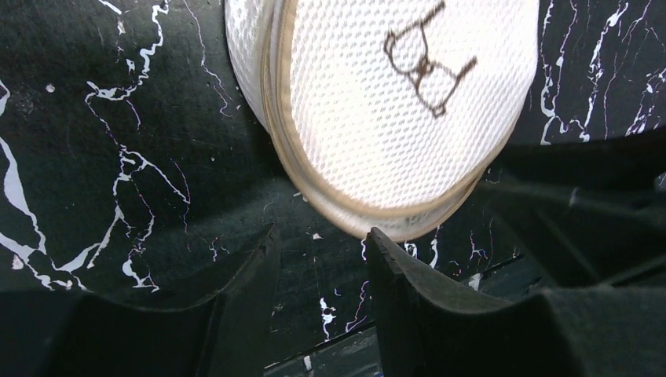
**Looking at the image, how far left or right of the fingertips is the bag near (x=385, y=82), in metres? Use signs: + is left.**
-0.03

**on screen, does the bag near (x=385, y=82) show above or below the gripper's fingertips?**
above

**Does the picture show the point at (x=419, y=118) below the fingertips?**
no

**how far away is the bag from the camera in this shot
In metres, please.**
0.17

